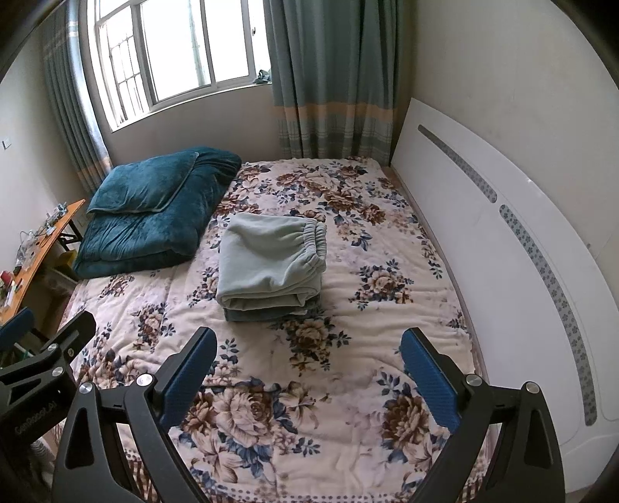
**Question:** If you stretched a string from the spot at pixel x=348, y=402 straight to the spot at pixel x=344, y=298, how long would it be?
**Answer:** Approximately 32.7 centimetres.

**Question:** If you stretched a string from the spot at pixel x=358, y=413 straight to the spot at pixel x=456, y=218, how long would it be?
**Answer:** Approximately 78.7 centimetres.

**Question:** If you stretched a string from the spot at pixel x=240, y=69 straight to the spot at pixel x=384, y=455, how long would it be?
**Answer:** Approximately 216.2 centimetres.

